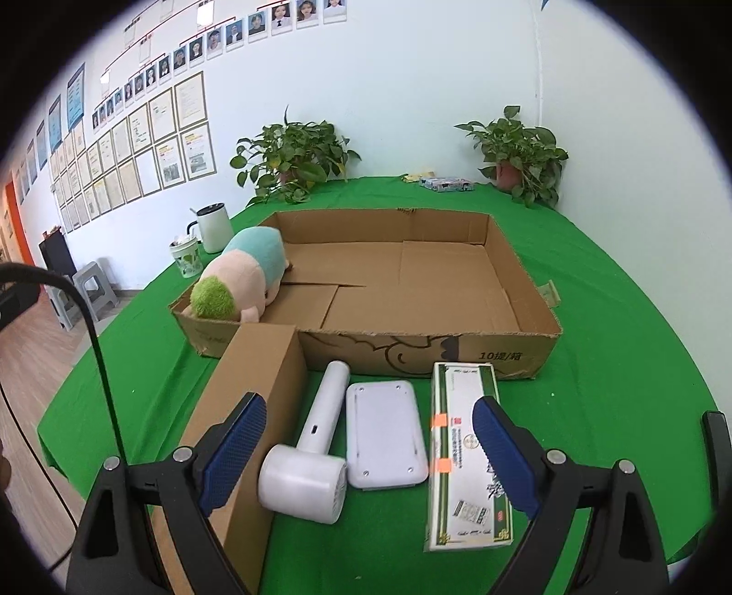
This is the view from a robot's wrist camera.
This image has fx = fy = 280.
Which of the spot at pixel [380, 355] and the spot at pixel [229, 383] is the camera farther from? Answer: The spot at pixel [380, 355].
Can you tell how far the spot at pixel [433, 434] is from the camera? Answer: 197 millimeters.
From where the camera sits, does the spot at pixel [249, 170] lie nearer than the spot at pixel [356, 321]? Reply YES or NO. Answer: NO.
What's the camera depth reading for the spot at pixel [450, 228]? Answer: 486 millimeters.
Checking: how far is the spot at pixel [505, 534] from my camera right now? Answer: 125 millimeters.
Distance, the spot at pixel [249, 170] to the spot at pixel [380, 355]? Answer: 1095 millimeters.
